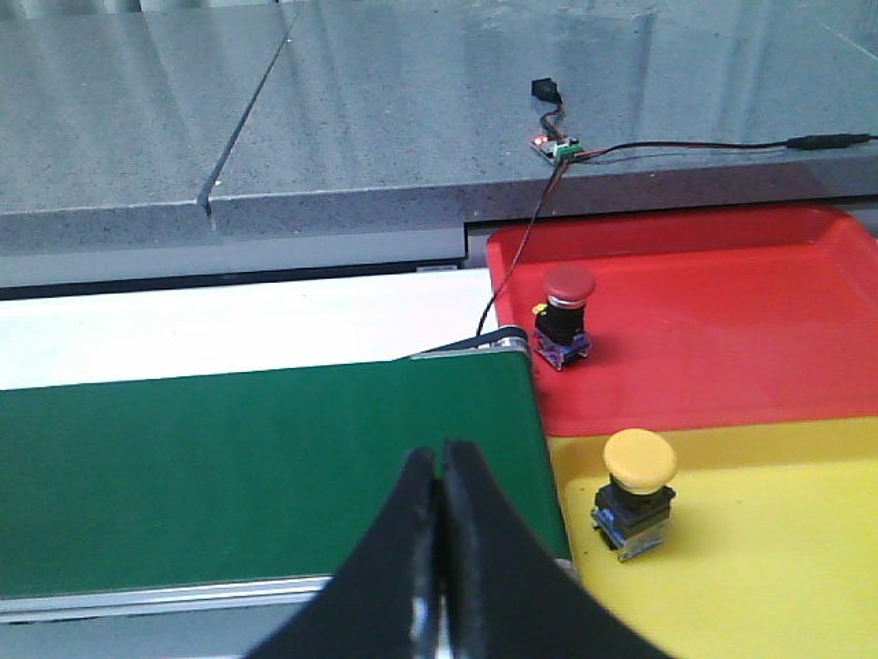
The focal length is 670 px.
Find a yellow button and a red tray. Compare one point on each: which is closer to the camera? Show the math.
Yellow button: at (638, 456), depth ≈ 36.1 cm
Red tray: at (733, 316), depth ≈ 55.3 cm
Compare the depths: 36.1 < 55.3
Closer to the camera: yellow button
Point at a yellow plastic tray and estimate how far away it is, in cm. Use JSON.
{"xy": [763, 570], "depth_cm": 38.4}
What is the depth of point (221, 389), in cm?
43.8
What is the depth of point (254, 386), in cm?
43.9
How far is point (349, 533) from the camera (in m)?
0.35
